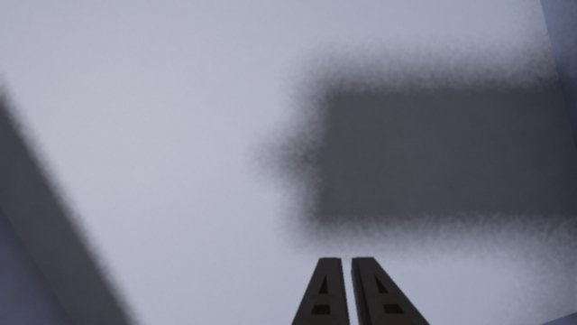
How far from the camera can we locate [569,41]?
13.5 cm

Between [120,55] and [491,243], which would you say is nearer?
[120,55]

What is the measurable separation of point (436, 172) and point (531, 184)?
0.105 feet

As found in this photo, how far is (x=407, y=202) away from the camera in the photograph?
0.159 meters

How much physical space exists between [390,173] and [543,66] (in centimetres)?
5.7

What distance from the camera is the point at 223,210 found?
159 millimetres

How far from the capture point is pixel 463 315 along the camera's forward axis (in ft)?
0.563

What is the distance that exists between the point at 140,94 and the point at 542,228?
139mm

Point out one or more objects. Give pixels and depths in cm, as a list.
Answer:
- bin (286, 158): 15.4 cm

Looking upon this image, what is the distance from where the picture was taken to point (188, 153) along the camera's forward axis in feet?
0.502

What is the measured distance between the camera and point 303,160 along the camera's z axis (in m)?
0.154

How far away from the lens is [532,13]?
0.143m

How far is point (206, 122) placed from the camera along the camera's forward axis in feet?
0.493

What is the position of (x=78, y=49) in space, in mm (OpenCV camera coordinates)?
(-63, -34, 143)

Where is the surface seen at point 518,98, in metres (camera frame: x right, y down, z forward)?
(0.072, -0.020, 0.150)

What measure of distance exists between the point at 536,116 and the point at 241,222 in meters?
0.101
